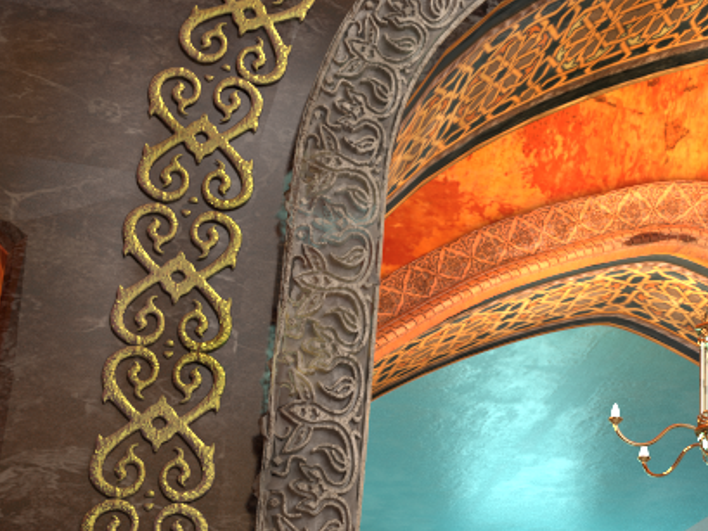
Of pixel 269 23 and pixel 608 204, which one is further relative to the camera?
pixel 608 204

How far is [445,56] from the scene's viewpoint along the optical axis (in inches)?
155

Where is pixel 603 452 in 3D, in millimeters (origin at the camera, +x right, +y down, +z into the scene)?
(1841, 1401, 11089)

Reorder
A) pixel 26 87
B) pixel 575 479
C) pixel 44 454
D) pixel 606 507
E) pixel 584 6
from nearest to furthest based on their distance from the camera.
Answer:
pixel 44 454 → pixel 26 87 → pixel 584 6 → pixel 575 479 → pixel 606 507

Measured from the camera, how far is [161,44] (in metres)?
3.78

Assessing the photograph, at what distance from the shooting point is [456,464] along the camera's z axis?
457 inches

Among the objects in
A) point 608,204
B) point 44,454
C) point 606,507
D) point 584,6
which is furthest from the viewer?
point 606,507

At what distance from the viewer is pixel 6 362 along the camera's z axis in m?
3.45

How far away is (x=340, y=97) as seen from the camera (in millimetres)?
3668

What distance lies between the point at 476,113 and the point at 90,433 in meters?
1.80

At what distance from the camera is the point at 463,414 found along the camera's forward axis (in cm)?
1039

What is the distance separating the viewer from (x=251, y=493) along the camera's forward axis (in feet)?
11.1

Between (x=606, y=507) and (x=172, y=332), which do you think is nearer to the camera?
(x=172, y=332)

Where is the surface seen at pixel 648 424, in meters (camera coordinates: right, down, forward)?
(2.04, 1.12, 10.37)

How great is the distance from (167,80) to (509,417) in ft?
22.9

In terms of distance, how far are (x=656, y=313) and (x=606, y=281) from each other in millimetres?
583

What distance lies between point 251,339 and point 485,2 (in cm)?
110

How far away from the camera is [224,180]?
3654 millimetres

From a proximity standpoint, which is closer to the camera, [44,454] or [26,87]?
[44,454]

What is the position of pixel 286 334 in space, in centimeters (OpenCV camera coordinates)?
(-14, 16, 345)

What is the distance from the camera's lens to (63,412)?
3.41 m

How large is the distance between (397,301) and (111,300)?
11.8ft

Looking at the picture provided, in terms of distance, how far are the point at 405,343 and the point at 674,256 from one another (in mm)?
1423
